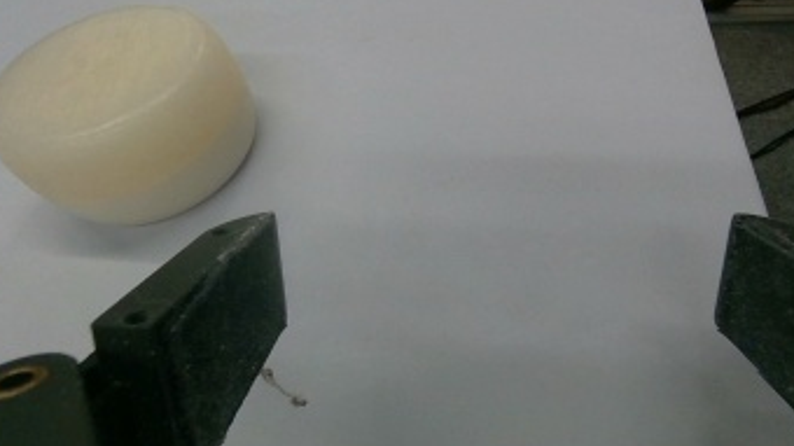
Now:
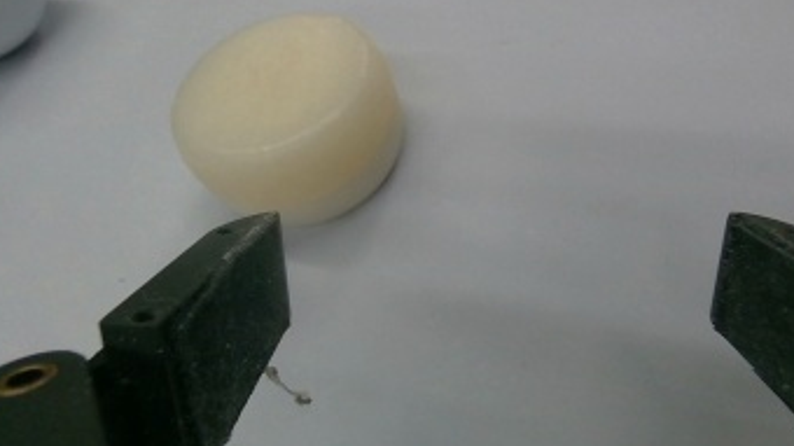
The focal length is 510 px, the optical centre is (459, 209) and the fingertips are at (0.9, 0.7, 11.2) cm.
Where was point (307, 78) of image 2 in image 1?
[138, 64]
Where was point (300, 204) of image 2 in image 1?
[135, 195]
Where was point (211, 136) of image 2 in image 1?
[28, 125]
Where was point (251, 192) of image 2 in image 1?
[77, 185]
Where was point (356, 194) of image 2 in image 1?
[202, 187]
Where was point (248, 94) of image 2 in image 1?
[73, 82]
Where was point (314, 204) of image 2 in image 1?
[152, 195]
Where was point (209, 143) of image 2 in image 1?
[25, 133]
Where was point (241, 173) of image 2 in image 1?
[62, 163]
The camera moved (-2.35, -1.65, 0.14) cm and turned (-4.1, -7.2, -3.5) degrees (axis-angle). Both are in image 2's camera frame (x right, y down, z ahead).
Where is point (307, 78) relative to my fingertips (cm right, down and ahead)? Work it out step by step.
Same point in image 1: (138, 64)
Lens distortion: small
With the camera's turn undone = (138, 64) rotated by (4.1, 7.2, 3.5) degrees = (225, 18)
Parallax in x = 225 - 307 = -82 px
Pixels from centre = 225 - 459 = -234 px
Depth = (focal length * move right - pixels from centre * move ahead) / parallax = (510 * (-2.35) - (-234) * 0.14) / (-82) = (-1198.5 - (-32.76)) / (-82) = -1165.74 / (-82) = 14.2 cm
Right of the camera = (x - centre x) * depth / focal length = (307 - 459) * 14.2 / 510 = -4.2 cm
Down from the camera = (y - centre y) * depth / focal length = (78 - 209) * 14.2 / 510 = -3.6 cm
From the fingertips = (right, down, depth) - fingertips = (-4.2, -3.6, 14.2) - (0.9, 0.7, 11.2) = (-5.1, -4.3, 3.0) cm
Would the fingertips close on that exact spot? no
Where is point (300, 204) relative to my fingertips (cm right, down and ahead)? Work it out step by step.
Same point in image 1: (135, 195)
Lens distortion: small
With the camera's turn undone = (135, 195) rotated by (4.1, 7.2, 3.5) degrees = (220, 144)
Parallax in x = 220 - 300 = -80 px
Pixels from centre = 220 - 459 = -239 px
Depth = (focal length * move right - pixels from centre * move ahead) / parallax = (510 * (-2.35) - (-239) * 0.14) / (-80) = (-1198.5 - (-33.46)) / (-80) = -1165.04 / (-80) = 14.6 cm
Right of the camera = (x - centre x) * depth / focal length = (300 - 459) * 14.6 / 510 = -4.6 cm
Down from the camera = (y - centre y) * depth / focal length = (204 - 209) * 14.6 / 510 = -0.1 cm
From the fingertips = (right, down, depth) - fingertips = (-4.6, -0.1, 14.6) - (0.9, 0.7, 11.2) = (-5.5, -0.8, 3.4) cm
Would the fingertips close on that exact spot? no
